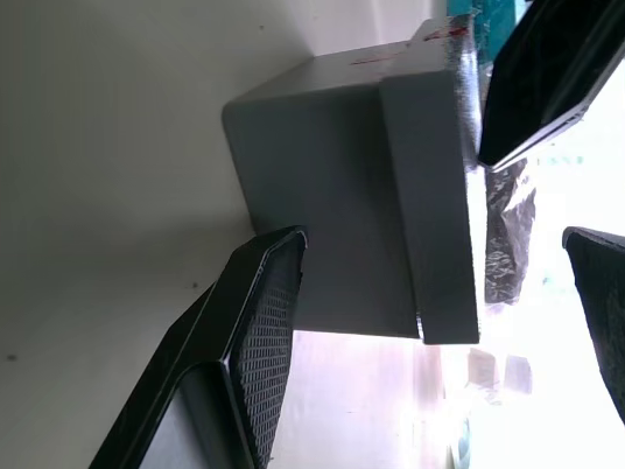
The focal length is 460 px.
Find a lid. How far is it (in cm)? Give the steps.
Position in the image: (589, 13)
Opposite edges: (527, 12), (612, 71)
Span in pixels = √((612 − 527)² + (71 − 12)²) = 103 px
Physical span ≈ 2.6 cm
Depth = focal length × physical span / span in pixels = 460 × 2.6 / 103 = 11.6 cm
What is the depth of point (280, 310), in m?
0.083
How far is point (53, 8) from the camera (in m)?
0.070
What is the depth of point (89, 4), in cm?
7.6
